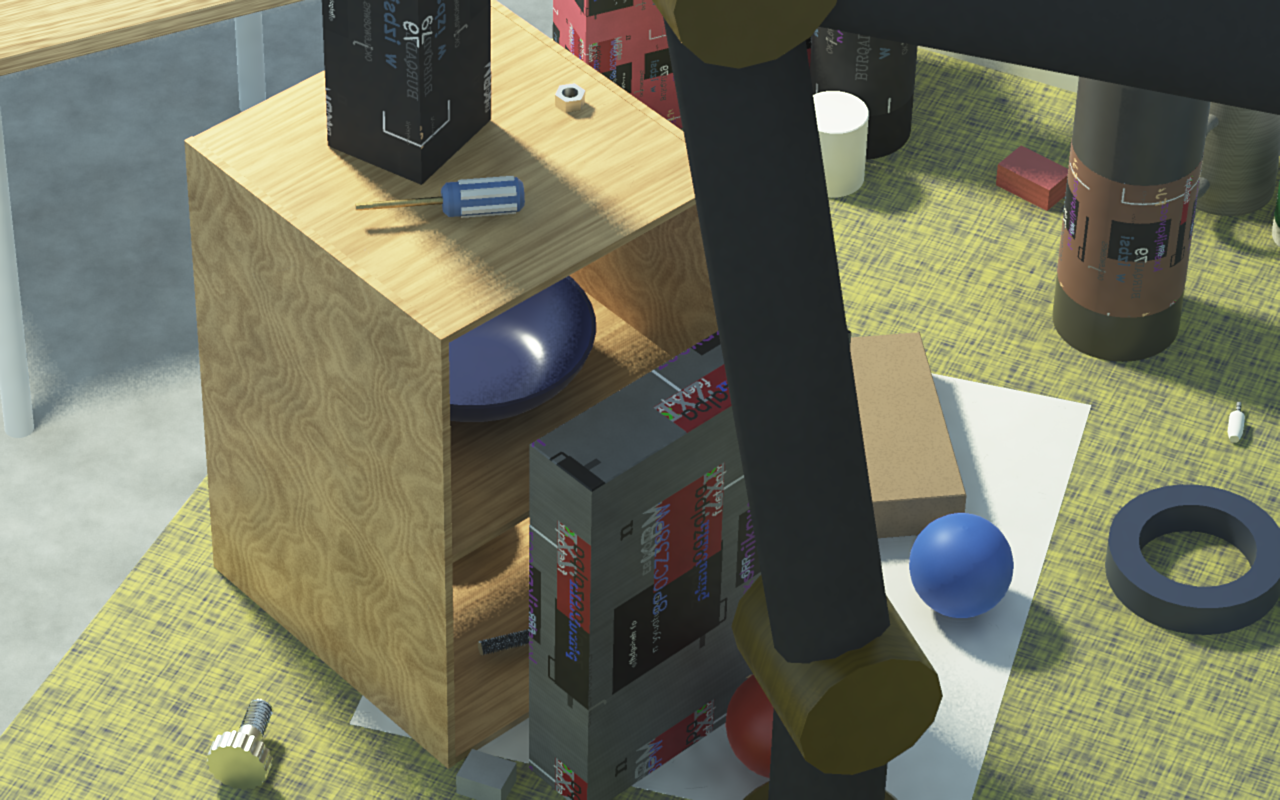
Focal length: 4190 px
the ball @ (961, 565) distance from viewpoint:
9 ft
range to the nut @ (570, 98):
8 ft
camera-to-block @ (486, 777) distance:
8 ft
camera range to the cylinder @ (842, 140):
10 ft
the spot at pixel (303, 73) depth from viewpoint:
15 ft
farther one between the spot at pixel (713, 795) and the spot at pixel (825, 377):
the spot at pixel (713, 795)
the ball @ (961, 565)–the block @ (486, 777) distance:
1 ft
